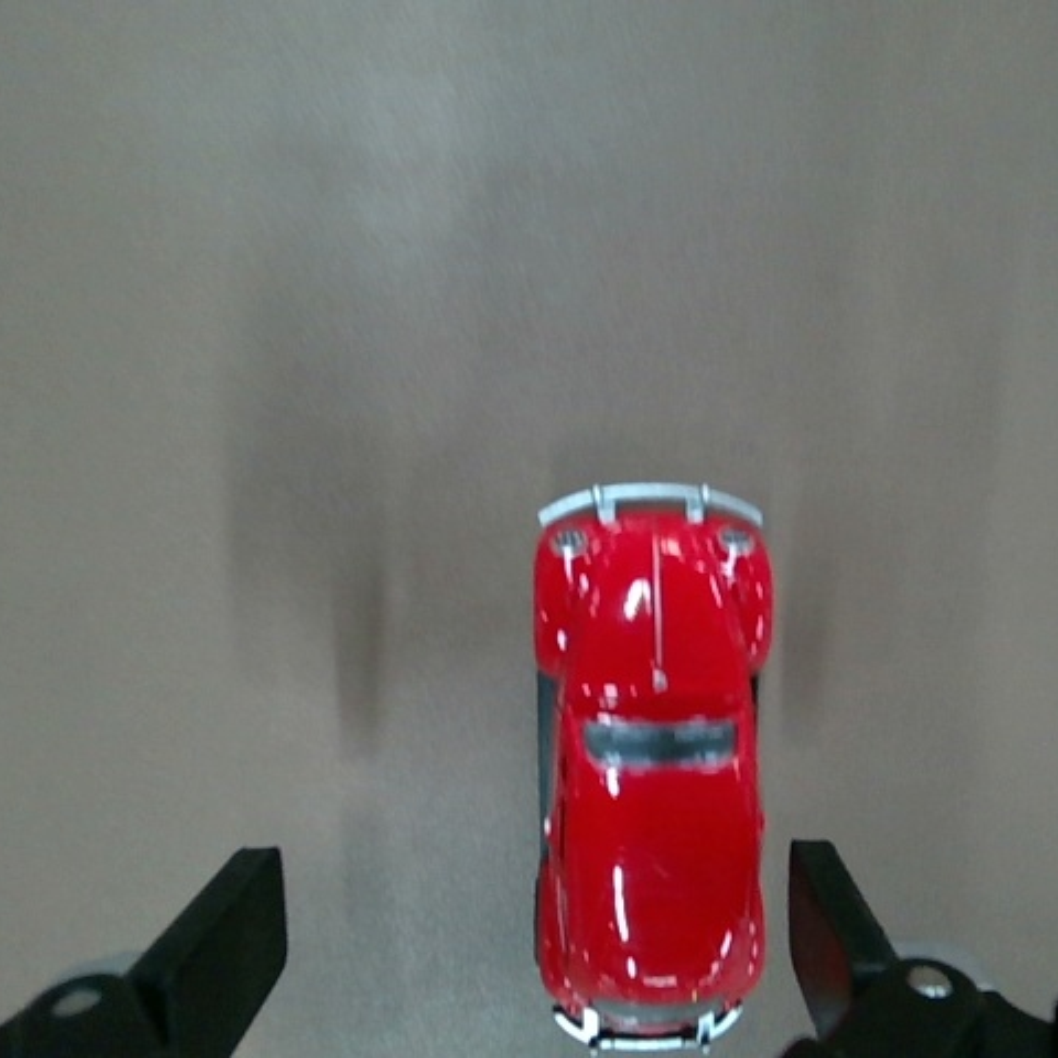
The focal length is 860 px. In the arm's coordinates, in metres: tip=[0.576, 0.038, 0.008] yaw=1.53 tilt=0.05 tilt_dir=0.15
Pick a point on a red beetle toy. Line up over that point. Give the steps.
Red beetle toy: at (653, 794)
Going straight down, the gripper lands at: (541, 861)
Error right in the picture ≈ 0.020 m
Error up in the picture ≈ 0.021 m
Picture right, in the arm's axes = (cos(yaw), sin(yaw)) = (cos(1.53), sin(1.53)) = (0.041, 0.999)
Picture up, in the arm's axes = (-sin(yaw), cos(yaw)) = (-0.999, 0.041)
Move = error right × picture right + error up × picture up = 0.020 × (0.041, 0.999) + 0.021 × (-0.999, 0.041) = (-0.020, 0.021) m
Target = tip + move = (0.576, 0.038) + (-0.020, 0.021) = (0.556, 0.059) m
Length of the move = √((-0.020)² + 0.021²) = 0.029 m
Already lined up (within 0.02 m)? 0.029 ≥ 0.02, so no
